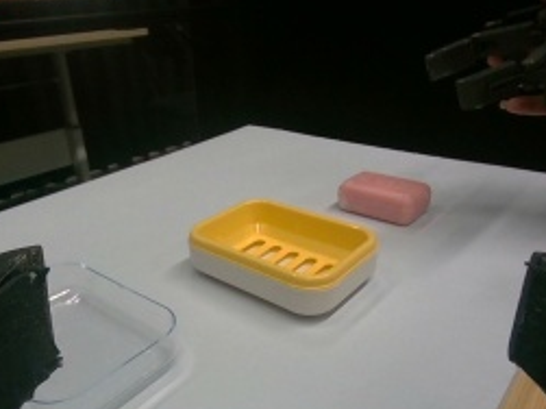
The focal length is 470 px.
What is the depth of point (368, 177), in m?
0.475
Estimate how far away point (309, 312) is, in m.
0.316
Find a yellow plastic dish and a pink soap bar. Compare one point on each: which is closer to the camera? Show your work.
Yellow plastic dish: pixel (286, 253), depth: about 38.6 cm
Pink soap bar: pixel (388, 199), depth: about 43.8 cm
Depths: 38.6 < 43.8
Answer: yellow plastic dish
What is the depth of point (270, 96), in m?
1.299
